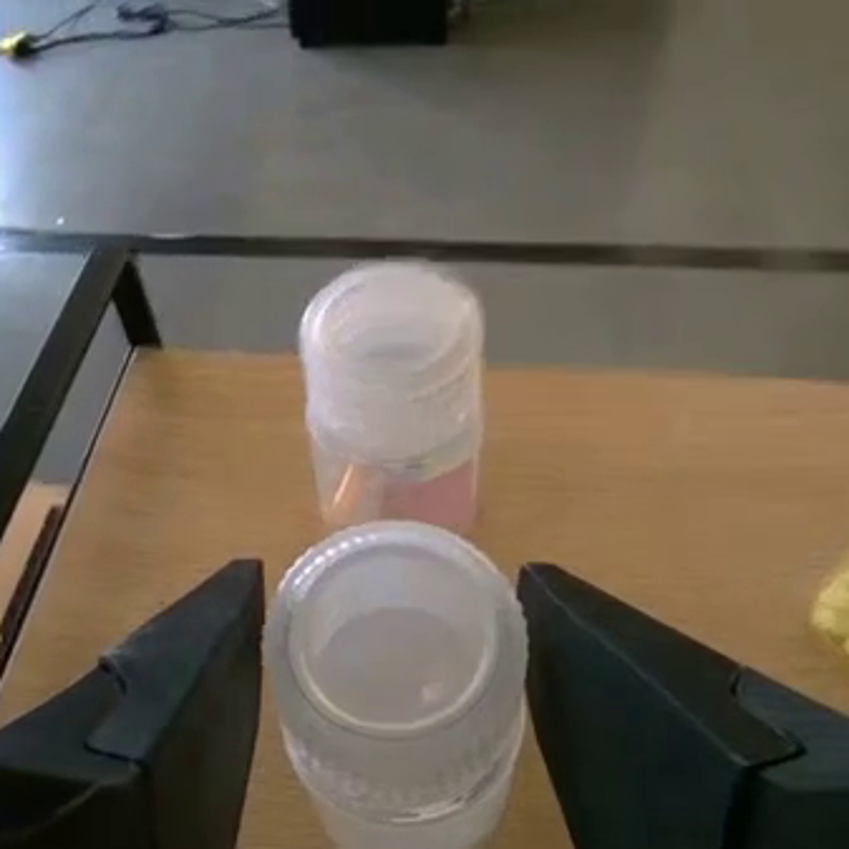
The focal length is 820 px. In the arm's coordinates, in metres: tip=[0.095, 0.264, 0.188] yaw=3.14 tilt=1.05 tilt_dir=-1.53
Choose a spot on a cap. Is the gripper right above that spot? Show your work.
Cap: pixel (306, 731)
Where the gripper would land: (405, 602)
Error right in the picture ≈ -0.013 m
Error up in the picture ≈ -0.018 m
Picture right, in the arm's axes = (cos(yaw), sin(yaw)) = (cos(3.14), sin(3.14)) = (-1.000, 0.002)
Picture up, in the arm's axes = (-sin(yaw), cos(yaw)) = (-0.002, -1.000)
Move = error right × picture right + error up × picture up = -0.013 × (-1.000, 0.002) + (-0.018) × (-0.002, -1.000) = (0.013, 0.018) m
New position = tip + move = (0.095, 0.264) + (0.013, 0.018) = (0.108, 0.282) m
Length of the move = √(0.013² + 0.018²) = 0.022 m
Lined up (within 0.02 m)? 0.022 ≥ 0.02, so no
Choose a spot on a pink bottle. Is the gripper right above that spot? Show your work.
Pink bottle: pixel (391, 391)
Where the gripper would land: (405, 602)
Error right in the picture ≈ 0.000 m
Error up in the picture ≈ 0.040 m
Picture right, in the arm's axes = (cos(yaw), sin(yaw)) = (cos(3.14), sin(3.14)) = (-1.000, 0.002)
Picture up, in the arm's axes = (-sin(yaw), cos(yaw)) = (-0.002, -1.000)
Move = error right × picture right + error up × picture up = 0.000 × (-1.000, 0.002) + 0.040 × (-0.002, -1.000) = (0.000, -0.040) m
New position = tip + move = (0.095, 0.264) + (0.000, -0.040) = (0.095, 0.224) m
Length of the move = √(0.000² + (-0.040)²) = 0.040 m
Lined up (within 0.02 m)? 0.040 ≥ 0.02, so no
